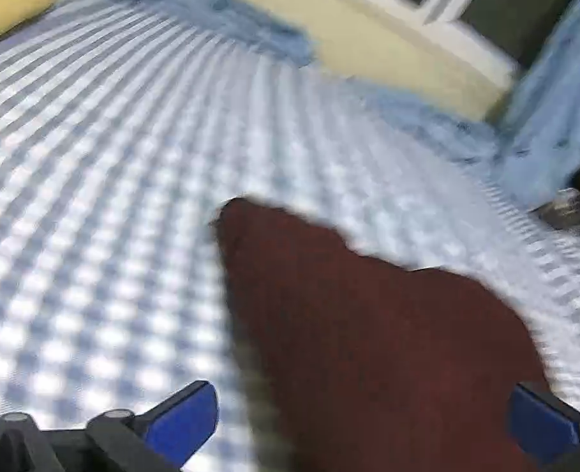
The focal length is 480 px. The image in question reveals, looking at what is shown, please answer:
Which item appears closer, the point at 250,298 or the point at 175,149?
the point at 250,298

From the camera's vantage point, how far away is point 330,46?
132.4 cm

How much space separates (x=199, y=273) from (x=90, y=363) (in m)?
0.127

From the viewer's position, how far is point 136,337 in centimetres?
27.5

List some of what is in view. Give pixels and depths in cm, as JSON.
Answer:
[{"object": "blue-checked bedsheet", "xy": [40, 188], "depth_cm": 33.9}]

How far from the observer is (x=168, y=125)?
1.770 ft

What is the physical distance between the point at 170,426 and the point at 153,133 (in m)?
0.442

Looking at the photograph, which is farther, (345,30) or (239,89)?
(345,30)

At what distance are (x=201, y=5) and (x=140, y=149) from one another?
31.66 inches

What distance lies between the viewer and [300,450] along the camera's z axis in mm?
238

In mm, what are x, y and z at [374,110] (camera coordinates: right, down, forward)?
(215, -334, 1203)

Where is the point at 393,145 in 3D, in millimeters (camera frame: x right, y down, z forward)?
(219, -197, 991)

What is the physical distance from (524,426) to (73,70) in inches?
24.15

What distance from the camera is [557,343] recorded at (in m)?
0.576

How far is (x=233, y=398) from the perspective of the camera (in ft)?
0.887

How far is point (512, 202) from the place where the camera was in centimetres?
114.4

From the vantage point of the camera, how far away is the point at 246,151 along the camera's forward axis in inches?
22.86

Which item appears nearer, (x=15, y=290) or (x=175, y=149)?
(x=15, y=290)
